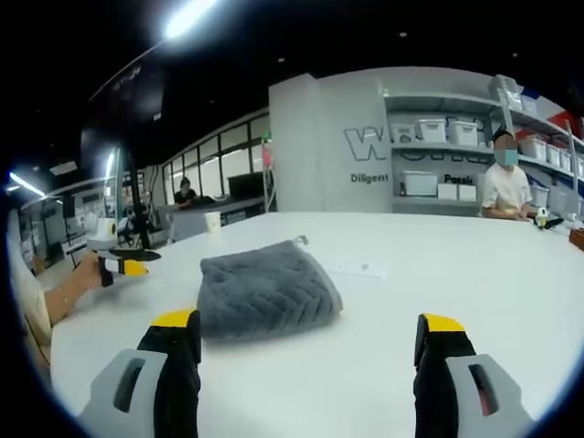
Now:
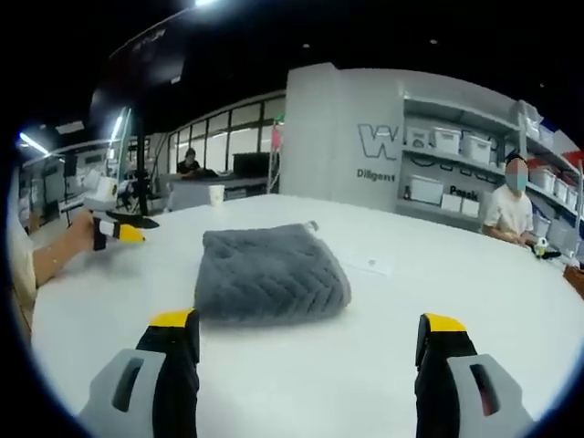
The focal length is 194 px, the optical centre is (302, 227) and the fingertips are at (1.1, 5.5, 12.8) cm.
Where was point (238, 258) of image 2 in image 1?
[232, 281]
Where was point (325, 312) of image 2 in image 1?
[316, 322]
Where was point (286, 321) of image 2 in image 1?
[278, 334]
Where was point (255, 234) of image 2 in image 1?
[246, 257]
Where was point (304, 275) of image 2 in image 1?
[292, 289]
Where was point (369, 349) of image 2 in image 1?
[362, 353]
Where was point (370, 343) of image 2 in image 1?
[364, 347]
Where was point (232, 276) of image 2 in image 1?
[226, 298]
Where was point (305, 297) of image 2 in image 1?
[294, 310]
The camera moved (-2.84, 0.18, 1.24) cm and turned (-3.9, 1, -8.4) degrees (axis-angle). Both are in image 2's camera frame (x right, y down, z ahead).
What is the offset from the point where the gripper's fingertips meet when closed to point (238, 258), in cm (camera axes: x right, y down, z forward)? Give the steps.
Same point in image 1: (232, 281)
Lens distortion: too large to triangulate
Estimated depth ≈ 23.3 cm
Right of the camera ≈ -8.1 cm
Down from the camera ≈ 4.0 cm
From the fingertips = (right, down, depth) - fingertips = (-8.1, 4.0, 23.3) - (1.1, 5.5, 12.8) = (-9.2, -1.5, 10.5) cm
Would closing now pinch that exact spot? no
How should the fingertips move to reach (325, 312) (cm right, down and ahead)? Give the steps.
Same point in image 1: (316, 322)
Lens distortion: too large to triangulate
Estimated depth ≈ 20.1 cm
Right of the camera ≈ 2.5 cm
Down from the camera ≈ 9.6 cm
From the fingertips = (right, down, depth) - fingertips = (2.5, 9.6, 20.1) - (1.1, 5.5, 12.8) = (1.4, 4.1, 7.3) cm
Would closing now pinch that exact spot? no
